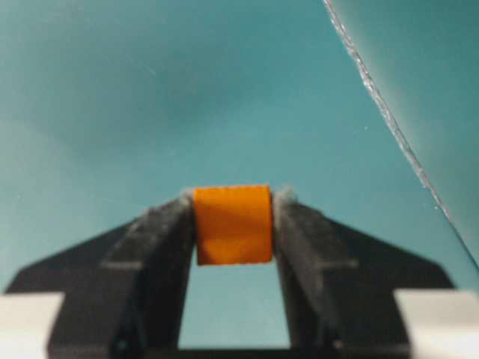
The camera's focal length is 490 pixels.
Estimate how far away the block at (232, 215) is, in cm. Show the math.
Real span ≈ 2.3 cm
Edge pixels: (231, 186), (235, 264)
Span in pixels = √((235 − 231)² + (264 − 186)²) = 78 px
Distance = focal length × real span / span in pixels = 490 × 2.3 / 78 = 14.4 cm
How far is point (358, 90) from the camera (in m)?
0.316
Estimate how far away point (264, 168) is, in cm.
31.0
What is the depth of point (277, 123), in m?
0.312
